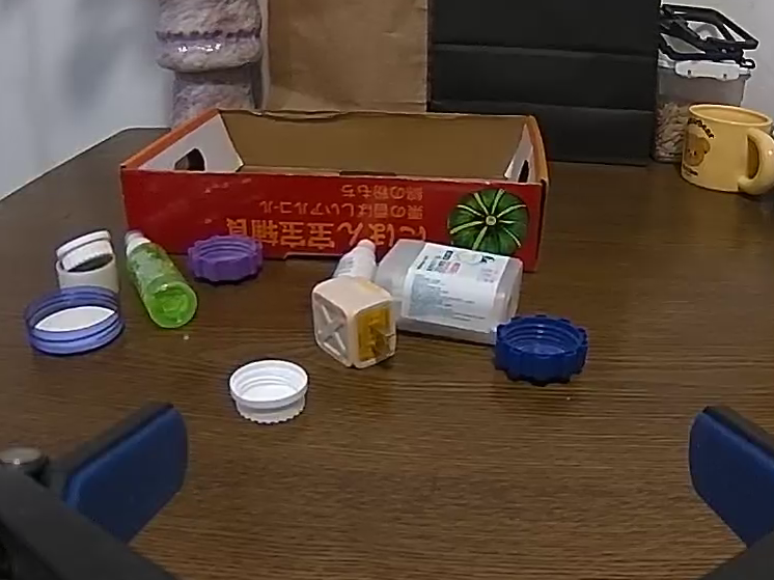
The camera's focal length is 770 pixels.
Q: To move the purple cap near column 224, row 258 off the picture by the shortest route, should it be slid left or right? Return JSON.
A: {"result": "left"}
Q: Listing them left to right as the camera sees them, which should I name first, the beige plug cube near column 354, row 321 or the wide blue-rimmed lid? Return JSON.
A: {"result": "the wide blue-rimmed lid"}
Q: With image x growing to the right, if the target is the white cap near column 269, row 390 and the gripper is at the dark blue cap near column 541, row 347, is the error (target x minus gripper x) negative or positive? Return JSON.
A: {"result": "negative"}
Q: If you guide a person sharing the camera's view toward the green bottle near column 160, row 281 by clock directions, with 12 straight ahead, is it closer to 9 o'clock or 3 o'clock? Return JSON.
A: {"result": "9 o'clock"}
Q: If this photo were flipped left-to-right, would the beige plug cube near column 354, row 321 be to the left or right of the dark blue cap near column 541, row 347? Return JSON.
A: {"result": "right"}
